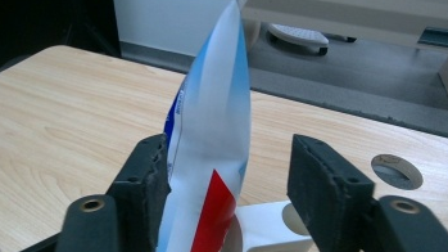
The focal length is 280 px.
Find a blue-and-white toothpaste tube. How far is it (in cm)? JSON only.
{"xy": [208, 122], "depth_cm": 9.4}
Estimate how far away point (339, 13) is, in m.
1.251
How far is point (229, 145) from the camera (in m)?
0.096
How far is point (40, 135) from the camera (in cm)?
32.3
